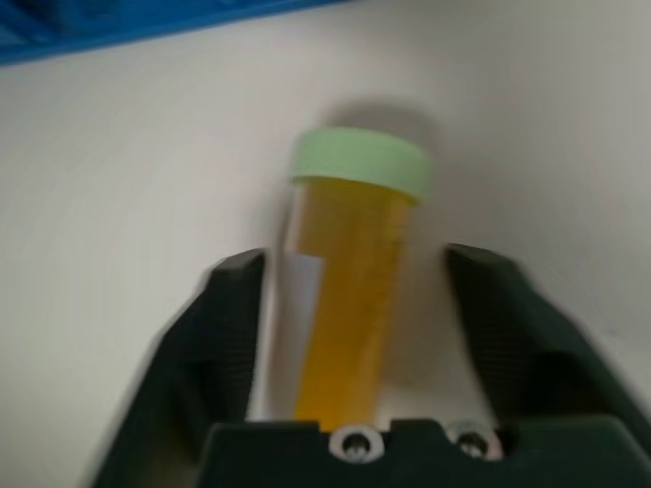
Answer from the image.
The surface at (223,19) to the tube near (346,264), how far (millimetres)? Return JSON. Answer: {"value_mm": 94}
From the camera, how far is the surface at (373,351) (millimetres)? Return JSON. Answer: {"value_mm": 92}
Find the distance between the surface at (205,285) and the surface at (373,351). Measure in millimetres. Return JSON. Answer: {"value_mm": 40}
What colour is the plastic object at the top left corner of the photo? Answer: Blue
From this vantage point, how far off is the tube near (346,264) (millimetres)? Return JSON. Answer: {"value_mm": 89}
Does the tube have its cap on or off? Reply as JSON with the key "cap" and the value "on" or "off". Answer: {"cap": "on"}
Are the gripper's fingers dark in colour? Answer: Yes, they are dark.
